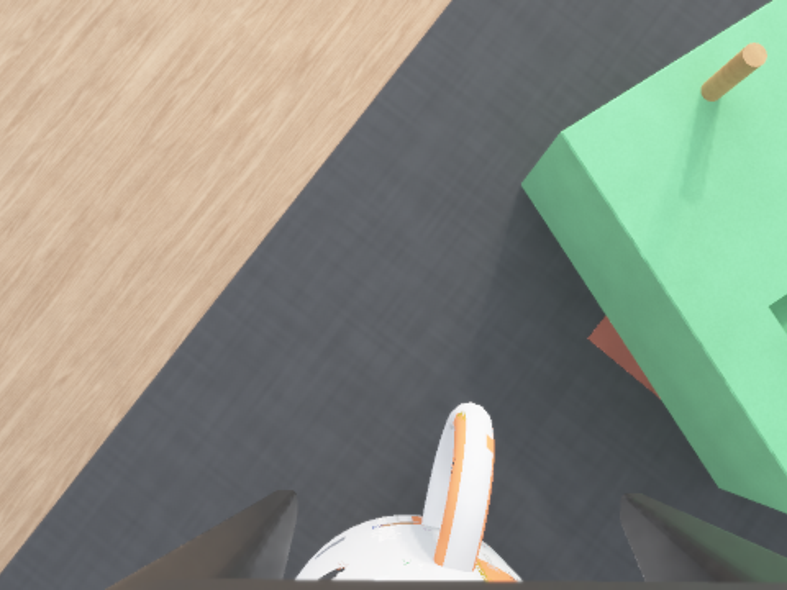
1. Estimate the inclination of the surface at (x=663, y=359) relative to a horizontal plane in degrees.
About 90 deg
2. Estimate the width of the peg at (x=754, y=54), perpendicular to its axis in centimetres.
About 0.6 cm
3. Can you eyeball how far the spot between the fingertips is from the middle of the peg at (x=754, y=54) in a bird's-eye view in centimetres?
About 12.5 cm
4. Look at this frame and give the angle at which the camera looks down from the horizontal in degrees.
About 85 deg
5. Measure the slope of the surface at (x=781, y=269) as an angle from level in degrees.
About 0 deg
